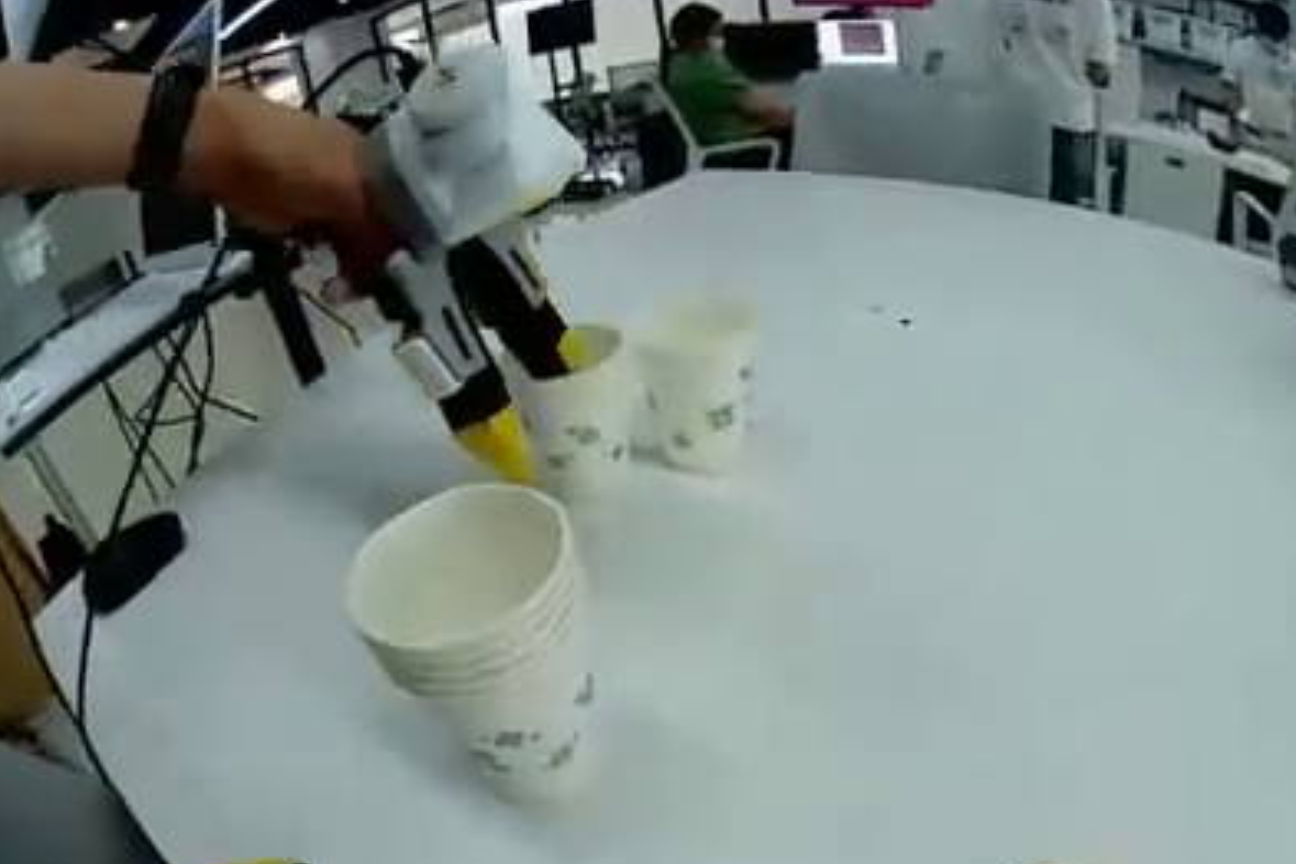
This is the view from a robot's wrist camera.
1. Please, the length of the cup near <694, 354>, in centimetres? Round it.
Roughly 10 centimetres.
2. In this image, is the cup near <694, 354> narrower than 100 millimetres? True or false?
True.
